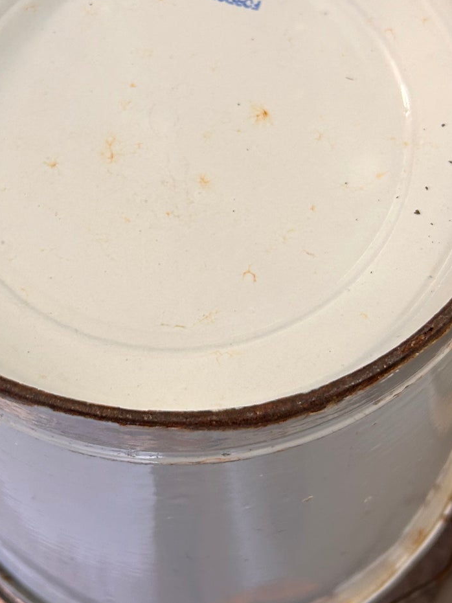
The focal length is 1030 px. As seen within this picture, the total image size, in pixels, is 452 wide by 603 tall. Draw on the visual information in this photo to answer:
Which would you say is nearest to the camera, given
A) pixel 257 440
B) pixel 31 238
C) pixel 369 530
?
pixel 257 440

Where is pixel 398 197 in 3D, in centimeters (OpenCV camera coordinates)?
(8, -5, 48)

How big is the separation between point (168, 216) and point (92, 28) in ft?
0.37

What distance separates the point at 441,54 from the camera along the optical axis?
1.65 ft

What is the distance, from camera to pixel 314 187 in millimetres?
478

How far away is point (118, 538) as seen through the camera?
0.49m

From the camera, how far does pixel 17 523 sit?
21.6 inches

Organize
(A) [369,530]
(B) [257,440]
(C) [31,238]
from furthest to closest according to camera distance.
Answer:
(A) [369,530] > (C) [31,238] > (B) [257,440]

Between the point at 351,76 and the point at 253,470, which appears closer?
the point at 253,470

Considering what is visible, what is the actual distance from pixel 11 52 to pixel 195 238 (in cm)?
14

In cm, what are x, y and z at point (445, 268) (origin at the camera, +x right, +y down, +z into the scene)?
(10, -1, 46)

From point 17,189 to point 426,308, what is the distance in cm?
19

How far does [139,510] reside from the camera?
45cm

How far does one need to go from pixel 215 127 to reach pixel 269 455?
0.54 ft

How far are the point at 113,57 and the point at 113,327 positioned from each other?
143 millimetres

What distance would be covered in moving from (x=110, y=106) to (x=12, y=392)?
0.18 meters

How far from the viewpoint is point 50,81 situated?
1.64 feet

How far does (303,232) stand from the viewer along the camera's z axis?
47cm

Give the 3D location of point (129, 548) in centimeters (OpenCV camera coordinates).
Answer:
(-5, 12, 50)

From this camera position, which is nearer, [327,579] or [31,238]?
[31,238]

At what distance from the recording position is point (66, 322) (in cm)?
45

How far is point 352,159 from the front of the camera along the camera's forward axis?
484 millimetres

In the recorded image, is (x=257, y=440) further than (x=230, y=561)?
No
